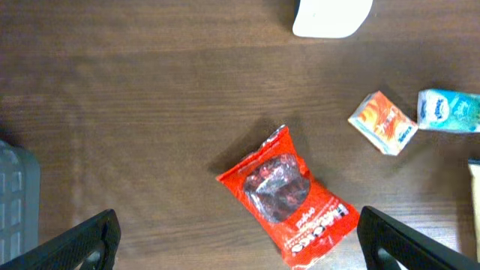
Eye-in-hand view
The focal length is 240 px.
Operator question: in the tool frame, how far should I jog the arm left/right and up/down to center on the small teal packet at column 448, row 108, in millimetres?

Move 286 mm to the right and 40 mm down.

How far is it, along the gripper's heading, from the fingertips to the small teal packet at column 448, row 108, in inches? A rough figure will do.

10 in along the approach axis.

